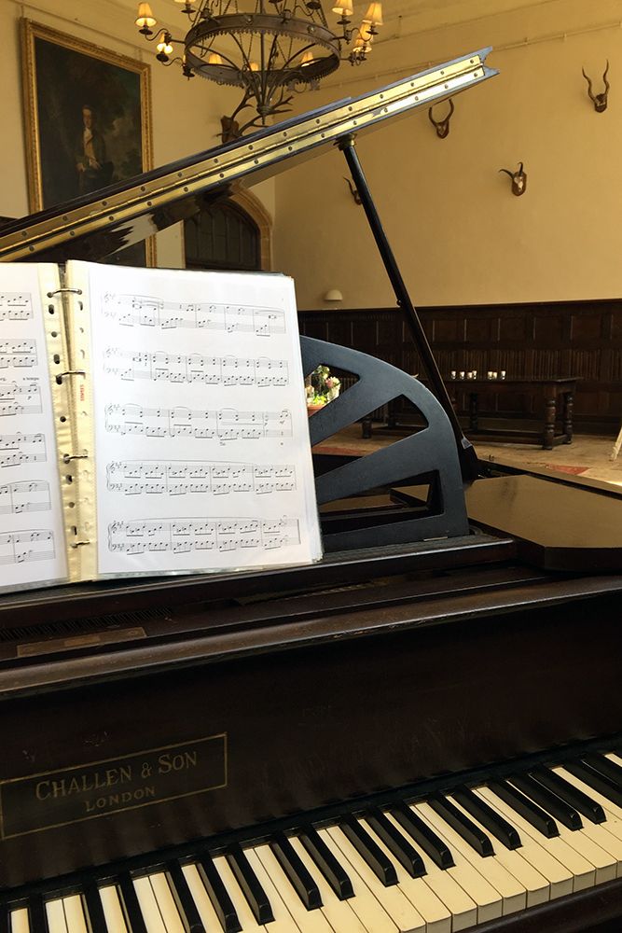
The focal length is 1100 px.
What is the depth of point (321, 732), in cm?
106.5
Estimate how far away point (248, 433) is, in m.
1.112
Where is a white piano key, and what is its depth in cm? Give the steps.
Pixel: (465, 870)
Opposite edges: (420, 803), (497, 918)
Span in pixels = √((497 − 420)² + (918 − 803)²) = 138 px
True span ≈ 12.7 cm
Depth = focal length × true span / span in pixels = 1100 × 12.7 / 138 = 101.2 cm
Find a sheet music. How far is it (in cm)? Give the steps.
Pixel: (198, 422)
Opposite edges: (175, 271), (220, 567)
Span in pixels = √((220 − 175)² + (567 − 271)²) = 299 px
True span ≈ 29.8 cm
Depth = focal length × true span / span in pixels = 1100 × 29.8 / 299 = 109.6 cm
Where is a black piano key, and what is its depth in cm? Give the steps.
Pixel: (250, 885)
Opposite edges: (231, 846), (269, 923)
Span in pixels = √((269 − 231)² + (923 − 846)²) = 86 px
True span ≈ 7.6 cm
Depth = focal length × true span / span in pixels = 1100 × 7.6 / 86 = 97.2 cm
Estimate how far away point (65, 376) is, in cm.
105.6
